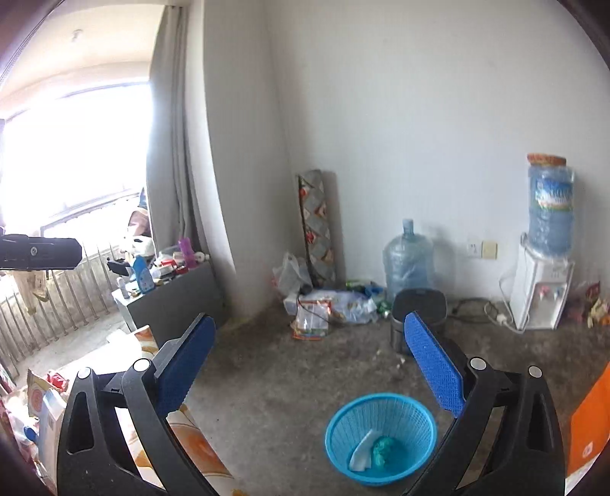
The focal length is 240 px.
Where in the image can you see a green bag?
(382, 446)

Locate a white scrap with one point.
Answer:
(362, 452)

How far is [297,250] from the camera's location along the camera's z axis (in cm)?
166.1

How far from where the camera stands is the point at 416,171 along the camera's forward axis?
111.7cm

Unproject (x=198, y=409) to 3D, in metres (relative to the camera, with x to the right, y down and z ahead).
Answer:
(-0.465, 0.645, 0.701)

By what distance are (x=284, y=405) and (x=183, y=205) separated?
1281 millimetres

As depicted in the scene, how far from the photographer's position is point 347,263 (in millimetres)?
1563

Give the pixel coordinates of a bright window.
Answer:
(76, 153)

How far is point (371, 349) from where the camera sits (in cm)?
95.7

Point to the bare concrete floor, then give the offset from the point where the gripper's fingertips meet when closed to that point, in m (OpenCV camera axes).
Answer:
(290, 385), offset (-0.091, 0.508, 0.697)

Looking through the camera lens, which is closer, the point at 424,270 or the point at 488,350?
the point at 488,350

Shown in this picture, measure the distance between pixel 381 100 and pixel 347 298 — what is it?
3.739ft

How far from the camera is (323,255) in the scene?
149.2 centimetres

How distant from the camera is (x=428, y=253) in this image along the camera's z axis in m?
1.049

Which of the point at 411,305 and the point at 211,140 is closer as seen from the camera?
the point at 411,305

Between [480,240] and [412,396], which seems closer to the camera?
[412,396]

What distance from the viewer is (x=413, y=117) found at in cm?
101.7

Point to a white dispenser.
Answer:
[540,296]

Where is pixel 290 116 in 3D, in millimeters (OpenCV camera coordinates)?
(-156, -941, 1441)

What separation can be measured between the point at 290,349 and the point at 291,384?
0.747 ft

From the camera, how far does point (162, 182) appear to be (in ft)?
3.941

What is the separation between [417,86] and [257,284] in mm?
1489
